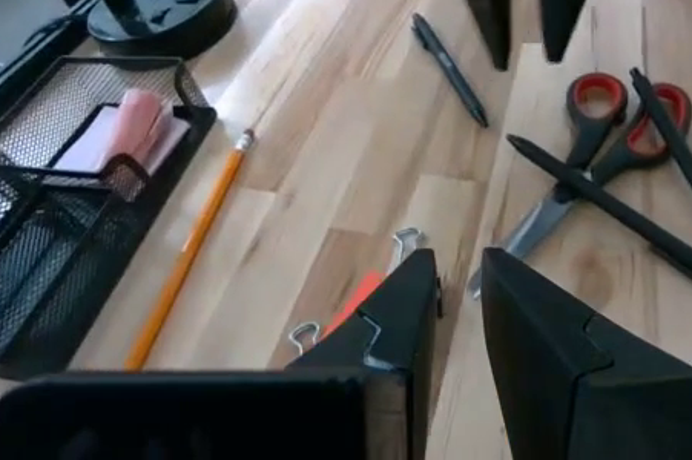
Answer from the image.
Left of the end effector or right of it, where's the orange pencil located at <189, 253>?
left
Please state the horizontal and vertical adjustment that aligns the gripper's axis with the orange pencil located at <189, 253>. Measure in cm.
left 15.1 cm, down 8.4 cm
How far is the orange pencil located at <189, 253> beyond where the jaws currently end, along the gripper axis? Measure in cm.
17.0 cm
